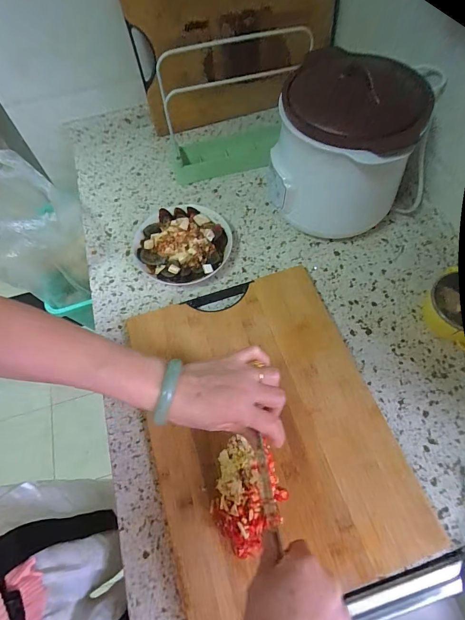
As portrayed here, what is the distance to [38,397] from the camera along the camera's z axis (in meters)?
1.269

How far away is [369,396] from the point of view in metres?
0.441

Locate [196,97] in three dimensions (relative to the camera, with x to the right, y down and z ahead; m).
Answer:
(-0.071, -0.423, 0.672)

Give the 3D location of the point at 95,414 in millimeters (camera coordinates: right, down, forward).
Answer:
(-512, 392, 1263)

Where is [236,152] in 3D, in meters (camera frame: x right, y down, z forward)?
(0.007, -0.315, 0.675)

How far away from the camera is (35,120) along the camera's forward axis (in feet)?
2.367

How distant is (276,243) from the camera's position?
1.971 ft

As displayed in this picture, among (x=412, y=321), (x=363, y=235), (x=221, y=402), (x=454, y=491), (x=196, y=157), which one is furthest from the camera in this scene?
(x=196, y=157)

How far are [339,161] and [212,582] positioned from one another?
51.6 centimetres

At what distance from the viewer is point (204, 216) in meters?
0.599

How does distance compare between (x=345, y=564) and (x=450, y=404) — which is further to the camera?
(x=450, y=404)

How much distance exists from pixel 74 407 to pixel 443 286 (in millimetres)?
1258

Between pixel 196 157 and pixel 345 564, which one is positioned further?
pixel 196 157

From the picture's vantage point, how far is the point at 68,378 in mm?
302

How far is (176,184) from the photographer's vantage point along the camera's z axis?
2.229ft

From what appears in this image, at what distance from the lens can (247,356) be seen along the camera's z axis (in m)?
0.358

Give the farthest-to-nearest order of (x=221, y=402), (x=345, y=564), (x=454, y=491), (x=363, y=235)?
1. (x=363, y=235)
2. (x=454, y=491)
3. (x=345, y=564)
4. (x=221, y=402)

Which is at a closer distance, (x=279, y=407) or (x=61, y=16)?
(x=279, y=407)

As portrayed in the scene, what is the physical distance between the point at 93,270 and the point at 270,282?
309 mm

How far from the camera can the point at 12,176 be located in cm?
63.0

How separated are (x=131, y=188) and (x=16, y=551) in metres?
0.596

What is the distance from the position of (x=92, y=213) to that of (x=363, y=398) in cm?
58.4

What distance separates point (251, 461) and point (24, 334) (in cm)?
28.4
